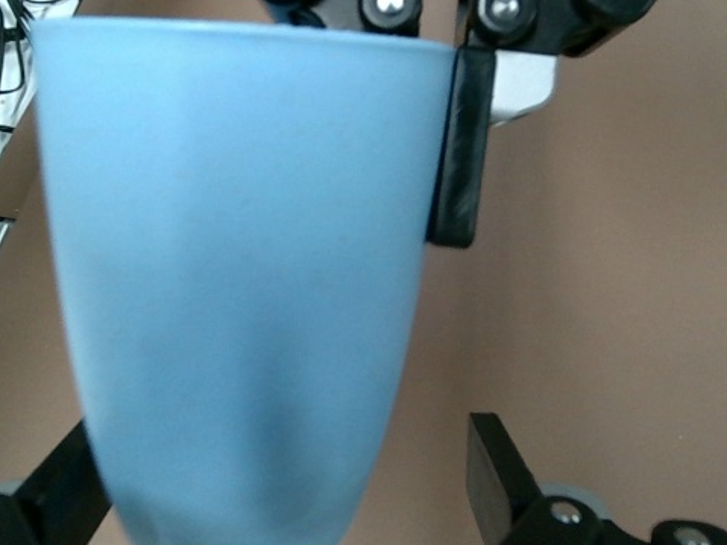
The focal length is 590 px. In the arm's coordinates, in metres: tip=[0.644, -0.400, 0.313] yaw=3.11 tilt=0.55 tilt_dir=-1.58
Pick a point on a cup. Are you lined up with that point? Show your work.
Cup: pixel (240, 172)
Going straight down, the gripper lands at: (297, 423)
Error right in the picture ≈ -0.002 m
Error up in the picture ≈ 0.028 m
Picture right, in the arm's axes = (cos(yaw), sin(yaw)) = (cos(3.11), sin(3.11)) = (-1.000, 0.032)
Picture up, in the arm's axes = (-sin(yaw), cos(yaw)) = (-0.032, -1.000)
Move = error right × picture right + error up × picture up = -0.002 × (-1.000, 0.032) + 0.028 × (-0.032, -1.000) = (0.001, -0.028) m
Target = tip + move = (0.644, -0.400) + (0.001, -0.028) = (0.645, -0.428) m
Length of the move = √(0.001² + (-0.028)²) = 0.028 m
Lined up (within 0.02 m)? 0.028 ≥ 0.02, so no
